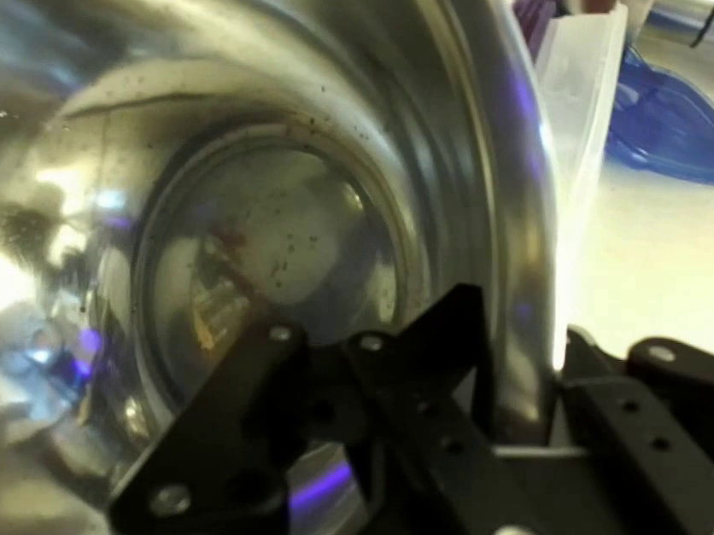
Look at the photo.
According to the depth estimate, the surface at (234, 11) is 20 cm from the camera.
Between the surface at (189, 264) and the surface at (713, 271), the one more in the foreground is the surface at (189, 264).
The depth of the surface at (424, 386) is 11 cm.
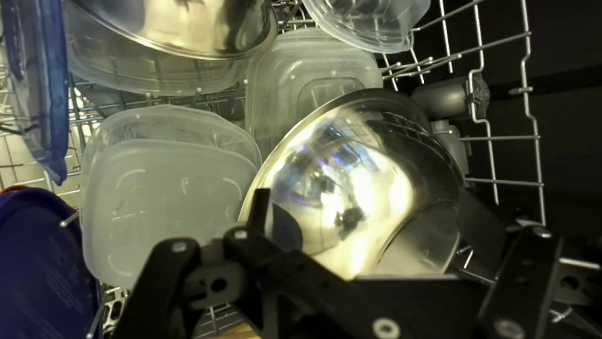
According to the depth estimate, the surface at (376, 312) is 7 cm from the camera.
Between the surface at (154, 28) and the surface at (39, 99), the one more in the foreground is the surface at (39, 99).
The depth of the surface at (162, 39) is 27 cm.
